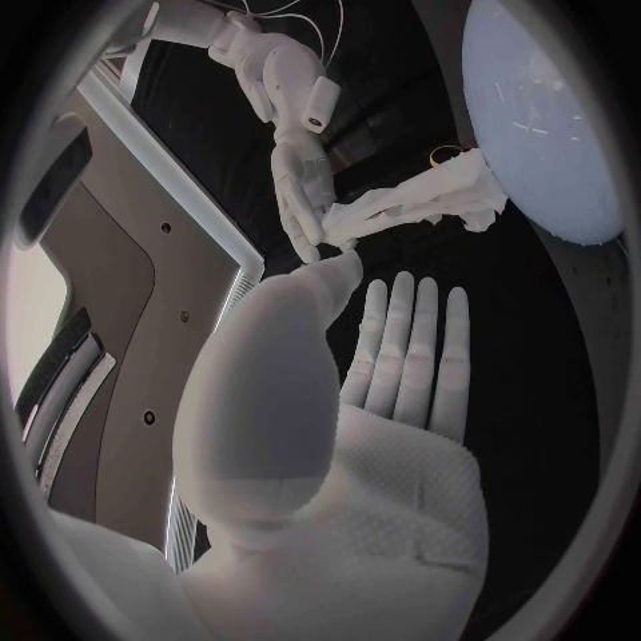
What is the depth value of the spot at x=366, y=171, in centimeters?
Roughly 98.6 centimeters.

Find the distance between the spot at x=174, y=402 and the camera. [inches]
It's about 35.6 inches away.

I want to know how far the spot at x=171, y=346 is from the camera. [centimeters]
Looks like 94.3 centimeters.

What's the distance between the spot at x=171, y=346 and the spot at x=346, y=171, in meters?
About 1.468 meters, straight-line.

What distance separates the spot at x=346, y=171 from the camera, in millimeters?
Depth: 1020 millimeters.

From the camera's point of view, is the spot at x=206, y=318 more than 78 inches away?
No.

